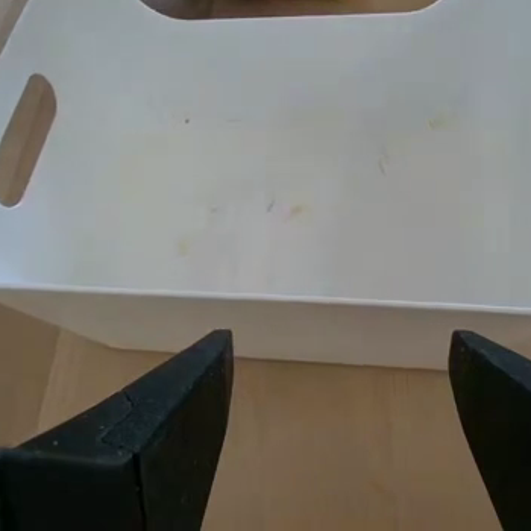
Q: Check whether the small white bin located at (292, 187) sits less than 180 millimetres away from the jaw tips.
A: Yes
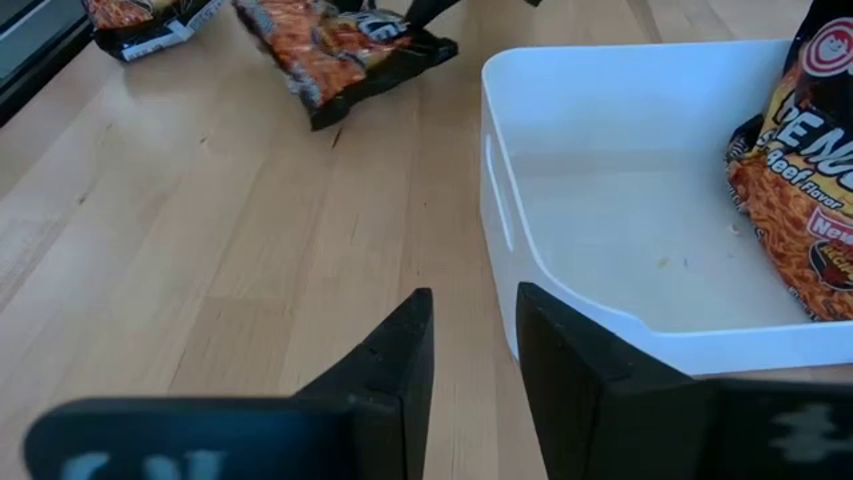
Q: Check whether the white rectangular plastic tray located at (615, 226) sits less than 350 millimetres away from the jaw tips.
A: Yes
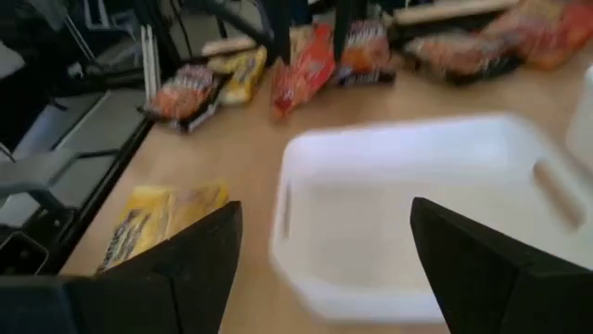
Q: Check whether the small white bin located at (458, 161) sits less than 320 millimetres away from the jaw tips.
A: Yes
